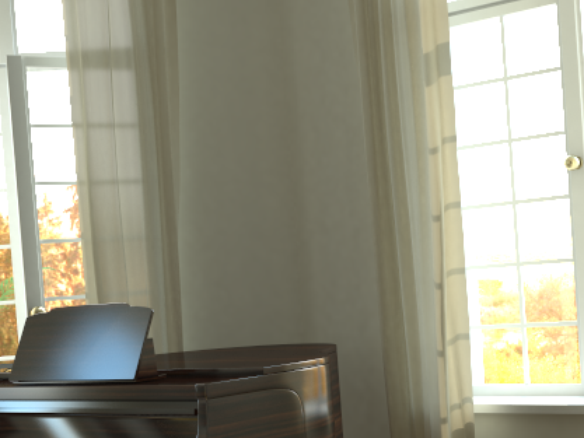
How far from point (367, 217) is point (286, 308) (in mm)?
661

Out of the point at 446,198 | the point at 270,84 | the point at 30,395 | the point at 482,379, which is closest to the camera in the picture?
the point at 30,395

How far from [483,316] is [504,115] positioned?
37.8 inches

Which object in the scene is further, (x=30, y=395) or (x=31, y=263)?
(x=31, y=263)

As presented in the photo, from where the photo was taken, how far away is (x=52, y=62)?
20.8 ft

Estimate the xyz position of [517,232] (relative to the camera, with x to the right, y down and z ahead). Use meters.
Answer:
(1.06, 0.07, 5.83)

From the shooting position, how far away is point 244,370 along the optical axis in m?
4.25

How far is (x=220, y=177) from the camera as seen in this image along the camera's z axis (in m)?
6.29

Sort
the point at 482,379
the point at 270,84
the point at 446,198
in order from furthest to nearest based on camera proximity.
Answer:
1. the point at 270,84
2. the point at 482,379
3. the point at 446,198

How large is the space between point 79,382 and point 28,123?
2.11 metres

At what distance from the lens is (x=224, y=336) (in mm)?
6236

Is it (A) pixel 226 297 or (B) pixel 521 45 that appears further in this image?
(A) pixel 226 297

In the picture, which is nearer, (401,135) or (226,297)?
(401,135)

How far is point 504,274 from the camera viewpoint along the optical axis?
231 inches

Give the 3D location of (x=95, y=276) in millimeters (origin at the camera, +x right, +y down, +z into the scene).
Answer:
(-936, 276, 5947)

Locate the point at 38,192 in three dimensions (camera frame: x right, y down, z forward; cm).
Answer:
(-127, -13, 627)

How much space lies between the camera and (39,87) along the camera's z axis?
632cm

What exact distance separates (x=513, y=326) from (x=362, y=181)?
1.01m

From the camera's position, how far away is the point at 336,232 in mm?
6129

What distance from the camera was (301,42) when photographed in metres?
6.27

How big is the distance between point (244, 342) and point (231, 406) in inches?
86.0

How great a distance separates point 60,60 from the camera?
6.37 metres

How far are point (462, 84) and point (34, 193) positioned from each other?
85.6 inches
